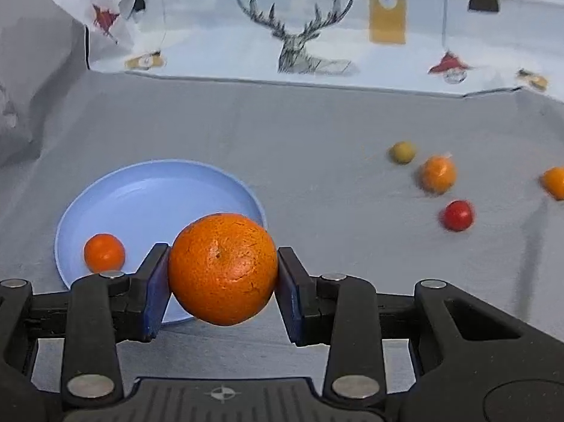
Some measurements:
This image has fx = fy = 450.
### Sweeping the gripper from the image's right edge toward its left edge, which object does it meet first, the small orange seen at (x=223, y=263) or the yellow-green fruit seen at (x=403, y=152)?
The yellow-green fruit

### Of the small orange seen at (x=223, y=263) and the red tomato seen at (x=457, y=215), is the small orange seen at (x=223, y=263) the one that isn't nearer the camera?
No

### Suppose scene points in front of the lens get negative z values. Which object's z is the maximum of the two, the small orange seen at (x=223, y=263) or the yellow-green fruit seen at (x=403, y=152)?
The small orange

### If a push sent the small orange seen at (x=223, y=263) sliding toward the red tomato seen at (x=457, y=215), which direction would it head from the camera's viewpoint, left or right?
Right

